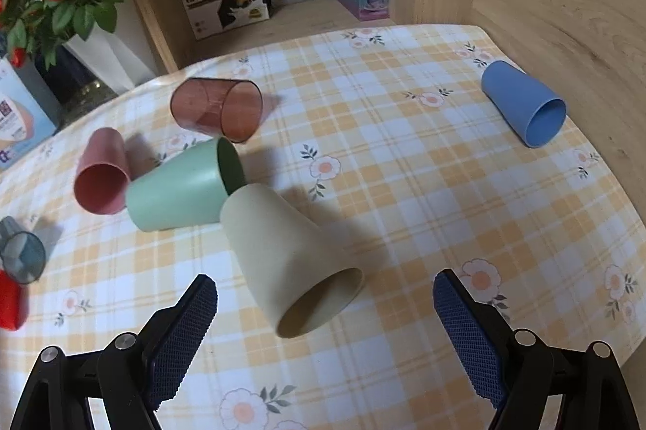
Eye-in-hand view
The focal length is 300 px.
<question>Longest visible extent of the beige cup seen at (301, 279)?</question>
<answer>0.120m</answer>
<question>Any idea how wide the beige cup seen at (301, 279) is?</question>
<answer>0.061m</answer>
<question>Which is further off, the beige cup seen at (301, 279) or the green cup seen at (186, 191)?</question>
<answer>the green cup</answer>
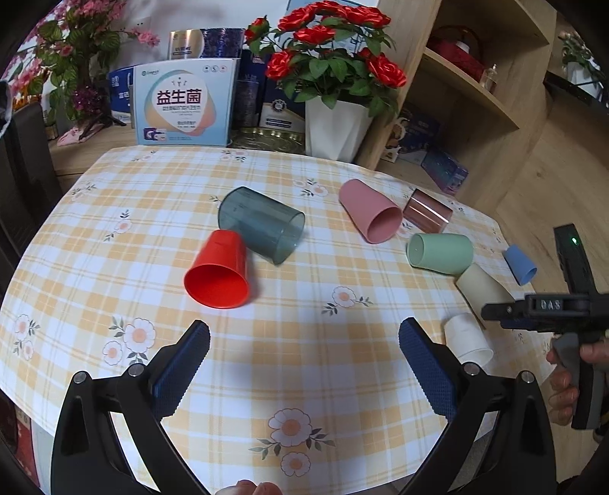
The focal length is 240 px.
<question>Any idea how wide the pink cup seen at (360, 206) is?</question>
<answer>0.066m</answer>
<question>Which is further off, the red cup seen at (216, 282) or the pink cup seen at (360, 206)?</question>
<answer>the pink cup</answer>
